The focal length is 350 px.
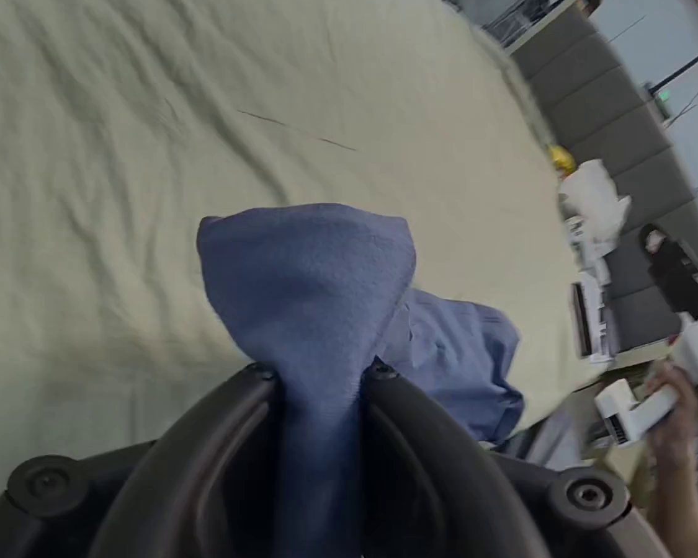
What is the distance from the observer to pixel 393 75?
0.469 m

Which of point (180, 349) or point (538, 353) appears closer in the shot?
point (180, 349)

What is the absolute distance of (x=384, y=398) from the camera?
90 mm

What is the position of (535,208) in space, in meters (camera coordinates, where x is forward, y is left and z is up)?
(0.615, -0.365, 0.121)

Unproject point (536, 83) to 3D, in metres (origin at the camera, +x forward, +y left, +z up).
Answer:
(1.001, -0.688, 0.657)

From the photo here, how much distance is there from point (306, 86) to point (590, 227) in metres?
0.743

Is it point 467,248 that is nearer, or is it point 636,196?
point 467,248

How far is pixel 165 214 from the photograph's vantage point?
0.241 m

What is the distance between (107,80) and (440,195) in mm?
407

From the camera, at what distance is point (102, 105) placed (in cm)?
21.9

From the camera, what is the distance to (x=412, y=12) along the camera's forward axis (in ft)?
1.981

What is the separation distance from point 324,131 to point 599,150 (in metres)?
0.947

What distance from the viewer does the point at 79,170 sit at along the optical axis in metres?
0.204

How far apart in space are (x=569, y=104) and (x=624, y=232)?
45.9cm

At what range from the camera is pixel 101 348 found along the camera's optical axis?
0.196 m

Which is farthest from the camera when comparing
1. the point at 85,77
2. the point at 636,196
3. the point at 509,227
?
the point at 636,196

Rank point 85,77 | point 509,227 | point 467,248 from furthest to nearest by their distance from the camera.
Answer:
point 509,227, point 467,248, point 85,77

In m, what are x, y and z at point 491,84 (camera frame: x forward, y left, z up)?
(0.702, -0.351, 0.445)

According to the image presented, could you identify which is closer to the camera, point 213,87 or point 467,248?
point 213,87

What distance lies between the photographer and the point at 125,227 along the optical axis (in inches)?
8.71

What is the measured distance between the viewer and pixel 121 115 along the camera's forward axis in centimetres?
22.9

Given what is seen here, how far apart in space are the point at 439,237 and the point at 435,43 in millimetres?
477

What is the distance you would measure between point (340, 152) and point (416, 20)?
0.500m
